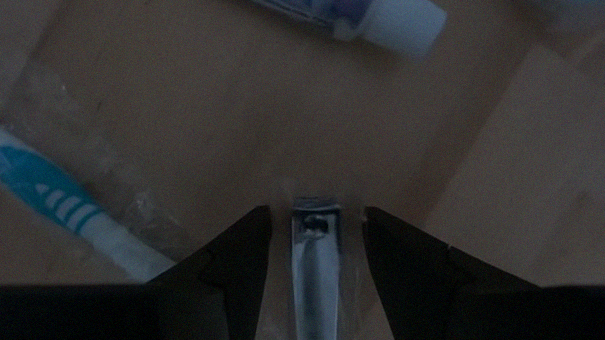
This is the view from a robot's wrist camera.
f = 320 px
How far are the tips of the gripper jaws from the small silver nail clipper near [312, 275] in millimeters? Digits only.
17
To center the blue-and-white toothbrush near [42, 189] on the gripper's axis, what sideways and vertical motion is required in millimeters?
left: 81, up: 18
